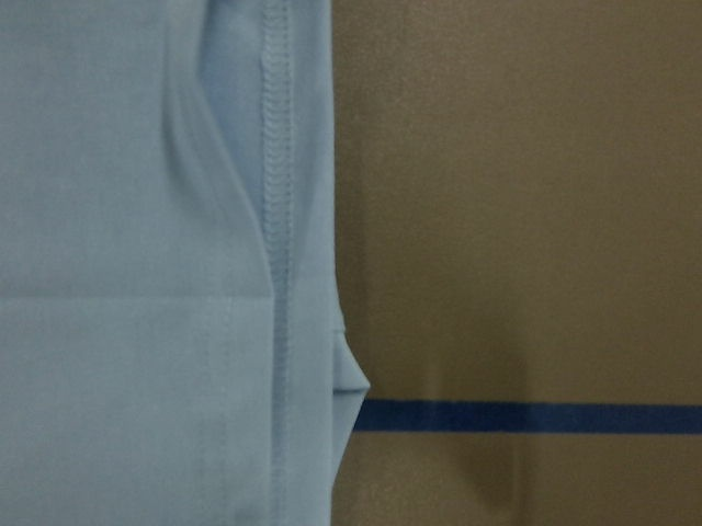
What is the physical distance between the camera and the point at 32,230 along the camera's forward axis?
5.30 inches

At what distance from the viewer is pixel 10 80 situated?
0.13 metres

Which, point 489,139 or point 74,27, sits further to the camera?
point 489,139

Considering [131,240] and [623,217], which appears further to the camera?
[623,217]

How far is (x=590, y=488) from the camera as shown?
166mm

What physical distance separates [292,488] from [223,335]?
0.05m

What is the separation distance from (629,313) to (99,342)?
0.540 feet

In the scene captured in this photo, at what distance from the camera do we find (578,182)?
0.547ft

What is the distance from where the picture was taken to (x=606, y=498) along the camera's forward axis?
6.59 inches

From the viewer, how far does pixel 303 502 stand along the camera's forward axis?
14.6 centimetres

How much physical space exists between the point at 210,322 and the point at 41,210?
53mm

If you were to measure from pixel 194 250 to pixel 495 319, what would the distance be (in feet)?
0.31

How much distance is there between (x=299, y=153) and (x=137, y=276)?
5.6 cm

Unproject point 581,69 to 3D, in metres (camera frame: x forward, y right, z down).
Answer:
(0.168, 0.076, -0.064)

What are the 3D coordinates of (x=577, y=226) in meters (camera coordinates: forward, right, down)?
(0.167, 0.074, -0.012)

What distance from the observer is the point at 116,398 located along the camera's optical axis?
0.14 meters

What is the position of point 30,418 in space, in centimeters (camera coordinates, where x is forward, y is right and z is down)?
(13.4, -8.5, 4.2)

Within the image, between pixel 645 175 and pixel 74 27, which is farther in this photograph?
pixel 645 175

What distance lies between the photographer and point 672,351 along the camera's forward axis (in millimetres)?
173

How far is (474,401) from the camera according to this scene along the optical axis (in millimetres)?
159

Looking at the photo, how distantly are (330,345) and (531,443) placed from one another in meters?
0.07
